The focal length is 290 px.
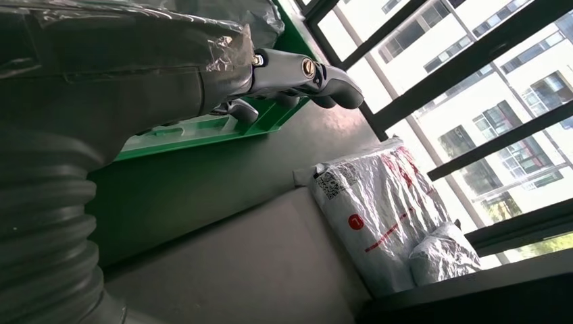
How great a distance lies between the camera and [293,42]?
399mm

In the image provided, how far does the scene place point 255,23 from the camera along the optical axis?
1.163ft

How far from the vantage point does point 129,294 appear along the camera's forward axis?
0.597ft

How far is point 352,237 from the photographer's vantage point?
1.208ft
